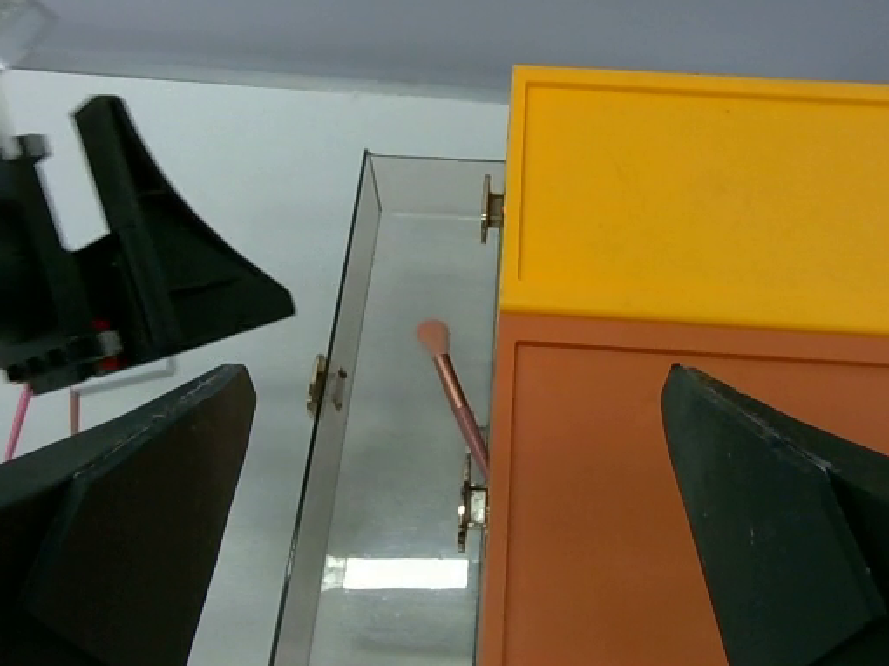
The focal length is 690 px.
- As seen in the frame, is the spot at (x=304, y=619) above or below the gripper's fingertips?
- In the frame, the spot at (x=304, y=619) is below the gripper's fingertips.
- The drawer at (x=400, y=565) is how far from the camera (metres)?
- Close to 0.48 m.
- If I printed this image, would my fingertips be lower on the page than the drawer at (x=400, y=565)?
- No.
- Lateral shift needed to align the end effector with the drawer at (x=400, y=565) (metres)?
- Roughly 0.04 m to the left for the drawer at (x=400, y=565).
